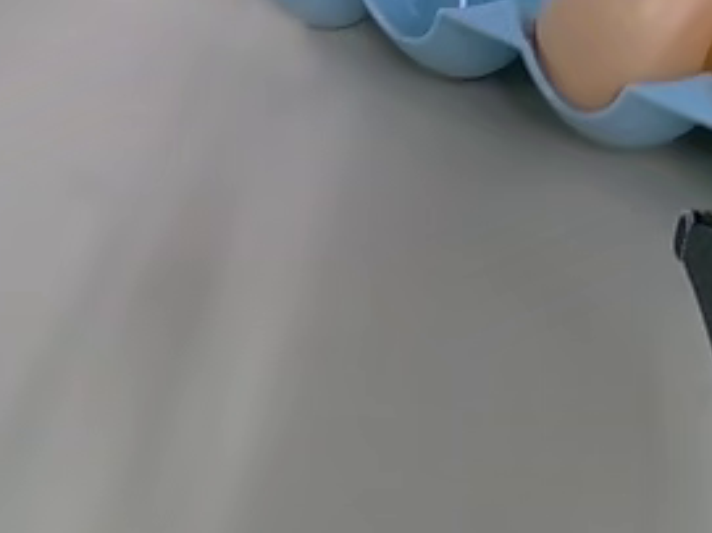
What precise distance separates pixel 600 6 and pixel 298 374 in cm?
10.7

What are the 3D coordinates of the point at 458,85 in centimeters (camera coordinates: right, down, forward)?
(2.6, -4.7, 27.0)

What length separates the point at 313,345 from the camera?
213 millimetres

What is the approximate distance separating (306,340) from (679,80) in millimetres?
98

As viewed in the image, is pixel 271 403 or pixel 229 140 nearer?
pixel 271 403

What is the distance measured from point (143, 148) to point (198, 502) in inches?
4.21

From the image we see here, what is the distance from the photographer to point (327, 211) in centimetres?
24.0

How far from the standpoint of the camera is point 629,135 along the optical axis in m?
0.235

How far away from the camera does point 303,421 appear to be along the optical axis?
0.200 m

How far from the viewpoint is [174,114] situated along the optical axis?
0.273 m

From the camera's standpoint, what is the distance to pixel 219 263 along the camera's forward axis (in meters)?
0.232

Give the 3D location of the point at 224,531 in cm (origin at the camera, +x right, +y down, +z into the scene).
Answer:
(-2.3, 4.6, 18.5)

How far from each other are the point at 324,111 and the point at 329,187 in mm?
31

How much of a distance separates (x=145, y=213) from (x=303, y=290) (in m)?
0.048

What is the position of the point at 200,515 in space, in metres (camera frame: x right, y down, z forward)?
(-0.028, 0.044, 0.188)

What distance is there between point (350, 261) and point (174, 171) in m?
0.056

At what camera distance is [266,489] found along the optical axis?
0.190 m

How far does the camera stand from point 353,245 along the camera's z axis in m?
0.231

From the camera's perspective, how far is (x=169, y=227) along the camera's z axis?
24.1 centimetres
